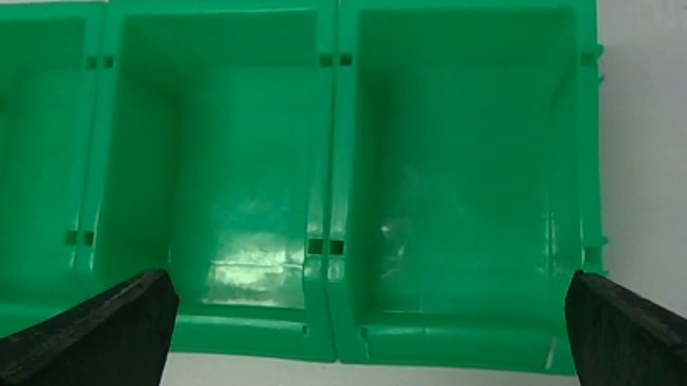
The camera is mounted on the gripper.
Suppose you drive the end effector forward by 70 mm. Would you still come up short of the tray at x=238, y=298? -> yes
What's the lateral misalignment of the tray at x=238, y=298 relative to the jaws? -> 2.9 in to the left
